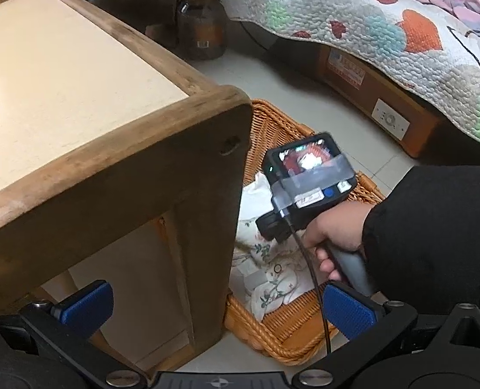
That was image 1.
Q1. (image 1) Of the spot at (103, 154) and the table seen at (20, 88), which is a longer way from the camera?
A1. table seen at (20, 88)

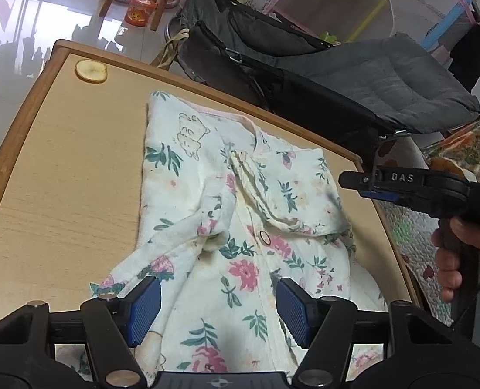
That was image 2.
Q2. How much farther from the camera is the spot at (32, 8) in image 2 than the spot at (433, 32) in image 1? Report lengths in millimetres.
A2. 601

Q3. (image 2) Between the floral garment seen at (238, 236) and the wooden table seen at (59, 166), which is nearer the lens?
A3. wooden table

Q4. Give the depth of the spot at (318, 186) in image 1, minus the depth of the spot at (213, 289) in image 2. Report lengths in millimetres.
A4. 68

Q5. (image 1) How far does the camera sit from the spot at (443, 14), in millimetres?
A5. 588

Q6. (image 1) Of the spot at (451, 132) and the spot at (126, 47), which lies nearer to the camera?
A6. spot at (126, 47)

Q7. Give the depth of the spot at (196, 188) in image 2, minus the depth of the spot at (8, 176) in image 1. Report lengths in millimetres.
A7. 146

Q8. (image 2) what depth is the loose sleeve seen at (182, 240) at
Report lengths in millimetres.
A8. 200

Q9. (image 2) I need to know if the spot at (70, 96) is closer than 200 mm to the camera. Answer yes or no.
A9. No.

